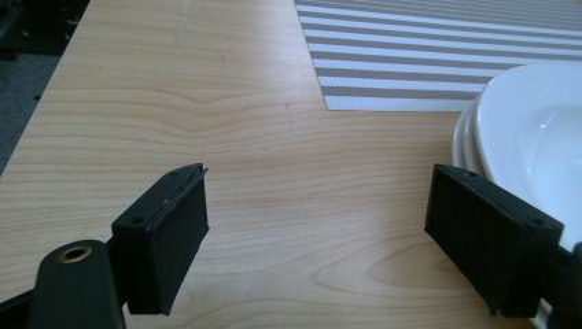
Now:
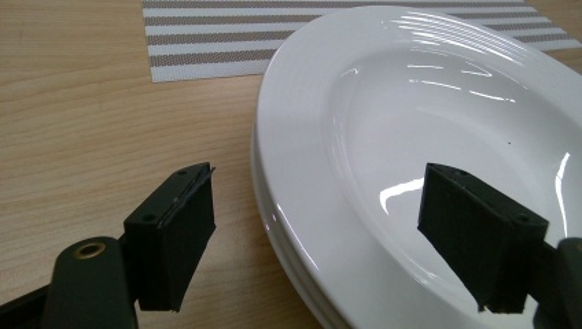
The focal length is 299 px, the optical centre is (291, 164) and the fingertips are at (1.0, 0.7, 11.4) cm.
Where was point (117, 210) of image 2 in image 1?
[319, 219]
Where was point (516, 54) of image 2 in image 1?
out of view
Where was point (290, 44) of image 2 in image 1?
[492, 87]
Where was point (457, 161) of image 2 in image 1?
out of view
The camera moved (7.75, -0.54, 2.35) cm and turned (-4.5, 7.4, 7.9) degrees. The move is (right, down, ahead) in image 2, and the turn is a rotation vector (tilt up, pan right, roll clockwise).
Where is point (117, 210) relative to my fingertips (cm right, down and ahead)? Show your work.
Same point in image 1: (319, 219)
Lens distortion: small
Corrected for the turn = (319, 219) rotated by (4.5, -7.4, -7.9) degrees = (286, 193)
Shift in x = 286 - 117 = 169 px
Pixels from centre = 286 - 291 = -5 px
Depth = (focal length * move right - pixels from centre * move ahead) / shift = (299 * 7.75 - (-5) * 2.35) / 169 = (2317.25 - (-11.75)) / 169 = 2329 / 169 = 13.8 cm
Right of the camera = (x - centre x) * depth / focal length = (117 - 291) * 13.8 / 299 = -8.0 cm
Down from the camera = (y - centre y) * depth / focal length = (210 - 164) * 13.8 / 299 = 2.1 cm
Offset = (right, down, depth) - fingertips = (-8.0, 2.1, 13.8) - (1.0, 0.7, 11.4) = (-9.0, 1.4, 2.4) cm
Would closing now pinch that exact spot? no
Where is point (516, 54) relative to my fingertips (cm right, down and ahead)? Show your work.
Same point in image 1: out of view, so can't triangulate
Estimated depth ~ 18.5 cm
Right of the camera ~ 14.1 cm
Down from the camera ~ -6.9 cm
Offset = (right, down, depth) - fingertips = (14.1, -6.9, 18.5) - (1.0, 0.7, 11.4) = (13.1, -7.6, 7.1) cm
Would closing now pinch that exact spot? no
